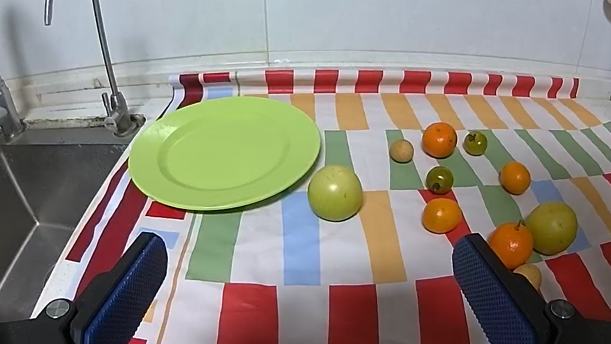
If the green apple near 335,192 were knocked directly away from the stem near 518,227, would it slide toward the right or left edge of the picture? left
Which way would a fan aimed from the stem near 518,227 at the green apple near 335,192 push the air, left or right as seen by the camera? left
